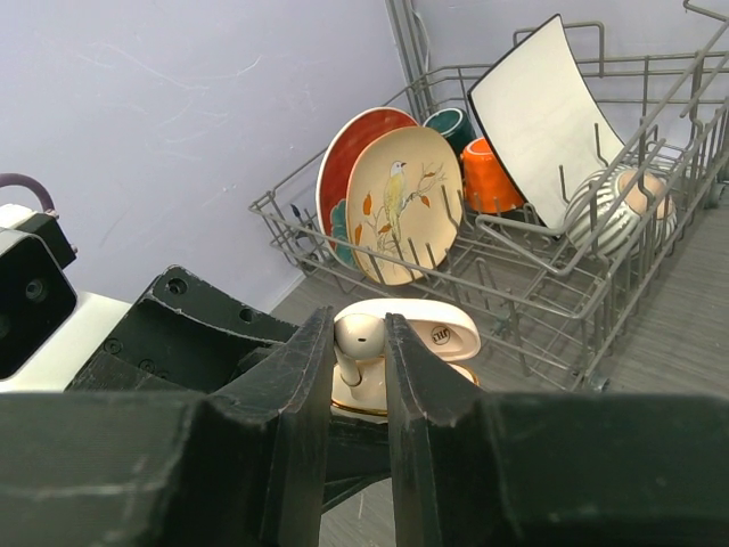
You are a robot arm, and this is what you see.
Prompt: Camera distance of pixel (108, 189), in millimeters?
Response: 550 mm

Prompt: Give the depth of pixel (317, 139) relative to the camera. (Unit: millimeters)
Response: 734 mm

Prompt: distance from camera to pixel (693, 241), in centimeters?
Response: 53.1 cm

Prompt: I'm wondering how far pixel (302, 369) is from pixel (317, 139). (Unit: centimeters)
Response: 68.6 cm

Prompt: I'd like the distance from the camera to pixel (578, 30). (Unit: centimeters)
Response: 61.8 cm

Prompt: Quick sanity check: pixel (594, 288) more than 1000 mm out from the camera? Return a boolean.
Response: False

